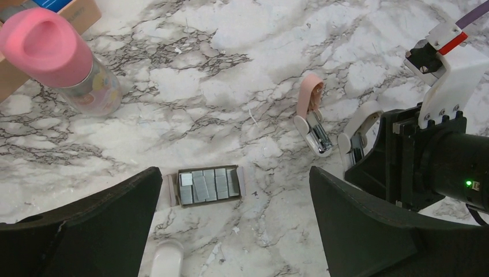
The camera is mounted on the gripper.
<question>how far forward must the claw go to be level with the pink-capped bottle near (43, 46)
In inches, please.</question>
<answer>2.4 inches</answer>
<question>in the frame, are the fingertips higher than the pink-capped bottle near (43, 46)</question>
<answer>No</answer>
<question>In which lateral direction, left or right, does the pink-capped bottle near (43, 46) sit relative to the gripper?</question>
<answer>Left</answer>
